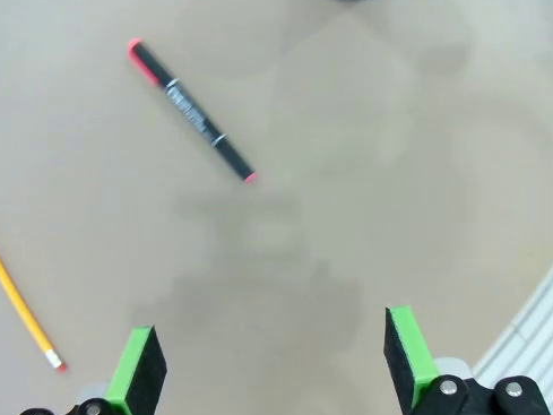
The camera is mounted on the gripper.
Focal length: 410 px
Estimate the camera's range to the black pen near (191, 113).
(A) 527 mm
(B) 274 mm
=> (B)
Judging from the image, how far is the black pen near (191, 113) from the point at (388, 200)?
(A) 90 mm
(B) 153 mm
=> (B)
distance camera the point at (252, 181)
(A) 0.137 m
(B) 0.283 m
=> (B)
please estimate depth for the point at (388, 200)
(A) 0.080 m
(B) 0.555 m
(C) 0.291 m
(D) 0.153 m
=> (C)
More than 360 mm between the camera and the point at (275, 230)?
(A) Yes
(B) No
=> (B)
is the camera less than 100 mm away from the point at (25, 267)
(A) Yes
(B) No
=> (B)
